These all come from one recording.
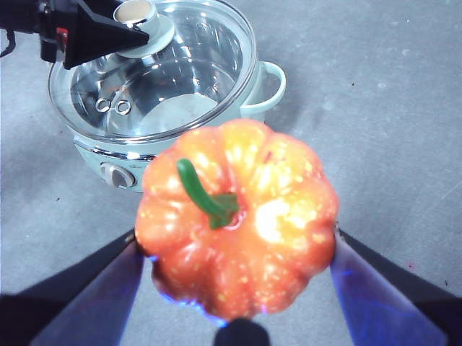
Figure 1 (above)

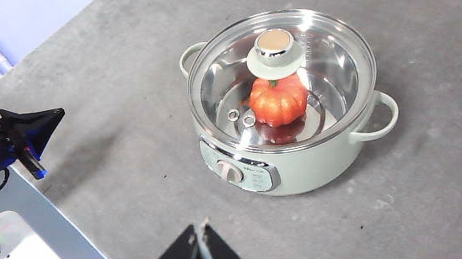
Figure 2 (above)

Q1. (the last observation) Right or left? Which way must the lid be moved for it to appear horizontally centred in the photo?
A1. left

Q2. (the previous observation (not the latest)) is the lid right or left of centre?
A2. left

